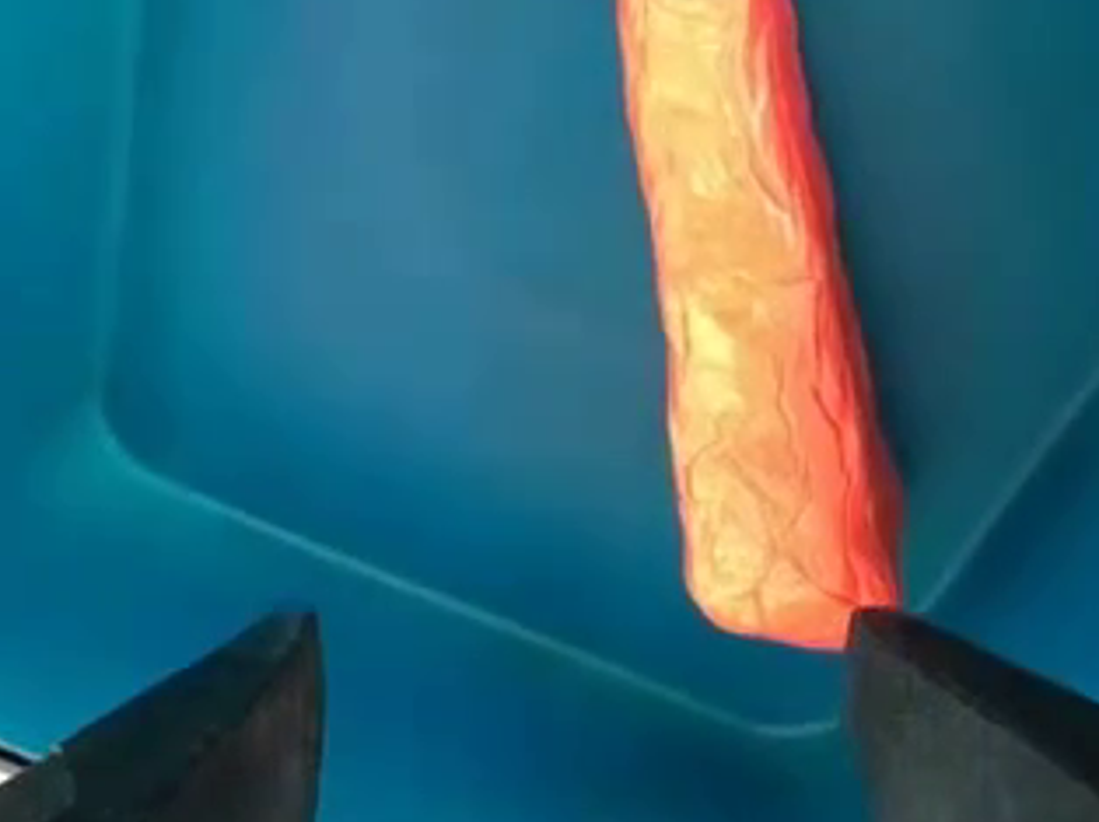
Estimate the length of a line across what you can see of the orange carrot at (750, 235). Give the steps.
Real size ≈ 2.6 cm
Endpoints: (652, 248), (836, 224)
Size in the image = √((836 - 652)² + (248 - 224)²) = 186 px
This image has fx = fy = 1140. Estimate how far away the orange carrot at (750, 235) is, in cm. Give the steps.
Distance from the camera = focal length × real size / size in the image = 1140 × 2.6 / 186 = 15.9 cm
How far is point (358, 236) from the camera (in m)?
0.202
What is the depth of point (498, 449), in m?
0.218
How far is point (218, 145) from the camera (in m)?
0.199
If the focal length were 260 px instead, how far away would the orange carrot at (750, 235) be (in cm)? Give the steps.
Distance from the camera = focal length × real size / size in the image = 260 × 2.6 / 186 = 3.6 cm
